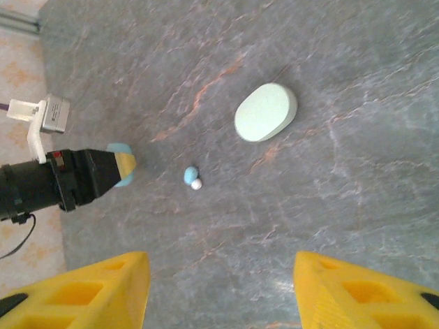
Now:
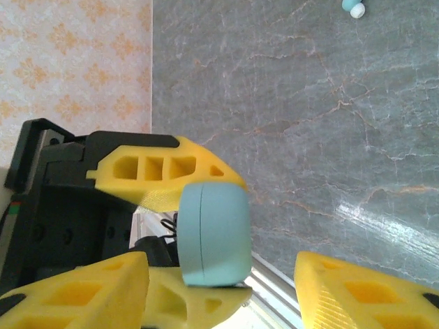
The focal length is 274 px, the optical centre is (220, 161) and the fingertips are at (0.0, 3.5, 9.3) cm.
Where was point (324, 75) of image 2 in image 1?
[190, 229]
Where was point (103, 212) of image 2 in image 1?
out of view
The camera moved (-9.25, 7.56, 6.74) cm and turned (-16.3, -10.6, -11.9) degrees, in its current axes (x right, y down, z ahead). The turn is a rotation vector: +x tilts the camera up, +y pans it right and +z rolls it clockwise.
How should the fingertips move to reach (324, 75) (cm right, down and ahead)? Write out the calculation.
Match in image 1: (190, 229)
Lens distortion: small
Without the rotation = (190, 229) rotated by (16.3, 10.6, 11.9) degrees = (236, 148)
Shift in x = 236 - 324 = -88 px
Pixels from centre = 236 - 220 = 16 px
Depth = (focal length * move right - pixels from centre * move ahead) / shift = (274 * (-9.25) - 16 * 6.74) / (-88) = (-2534.5 - 107.84) / (-88) = -2642.34 / (-88) = 30.0 cm
Right of the camera = (x - centre x) * depth / focal length = (324 - 220) * 30.0 / 274 = 11.4 cm
Down from the camera = (y - centre y) * depth / focal length = (75 - 161) * 30.0 / 274 = -9.4 cm
Offset = (right, down, depth) - fingertips = (11.4, -9.4, 30.0) - (0.0, 3.5, 9.3) = (11.4, -12.9, 20.7) cm
Is that point where the fingertips would close? no
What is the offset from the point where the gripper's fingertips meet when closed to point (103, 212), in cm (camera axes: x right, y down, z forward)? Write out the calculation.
Match in image 1: out of view, so can't triangulate
Depth ≈ 14.5 cm
Right of the camera = (x - centre x) * depth / focal length = (103 - 220) * 14.5 / 274 = -6.2 cm
Down from the camera = (y - centre y) * depth / focal length = (212 - 161) * 14.5 / 274 = 2.7 cm
Offset = (right, down, depth) - fingertips = (-6.2, 2.7, 14.5) - (0.0, 3.5, 9.3) = (-6.2, -0.8, 5.2) cm
Is that point where the fingertips would close? no
